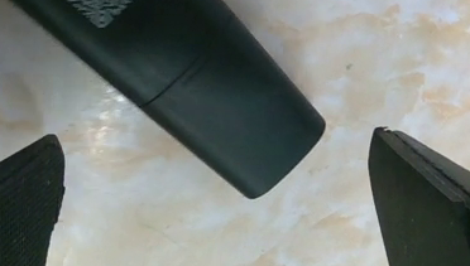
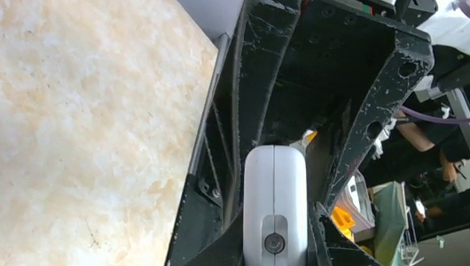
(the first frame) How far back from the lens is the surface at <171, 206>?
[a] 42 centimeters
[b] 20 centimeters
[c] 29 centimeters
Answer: [b] 20 centimeters
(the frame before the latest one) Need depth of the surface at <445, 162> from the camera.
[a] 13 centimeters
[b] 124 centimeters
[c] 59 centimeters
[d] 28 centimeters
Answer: [a] 13 centimeters
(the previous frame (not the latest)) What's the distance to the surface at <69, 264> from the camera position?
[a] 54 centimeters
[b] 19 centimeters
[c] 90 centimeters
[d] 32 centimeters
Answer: [b] 19 centimeters
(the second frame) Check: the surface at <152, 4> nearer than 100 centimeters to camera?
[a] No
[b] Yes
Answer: [b] Yes
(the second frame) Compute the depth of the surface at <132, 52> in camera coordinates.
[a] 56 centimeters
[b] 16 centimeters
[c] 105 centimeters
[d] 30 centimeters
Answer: [a] 56 centimeters
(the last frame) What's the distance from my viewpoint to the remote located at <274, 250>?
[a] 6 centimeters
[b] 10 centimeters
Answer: [b] 10 centimeters
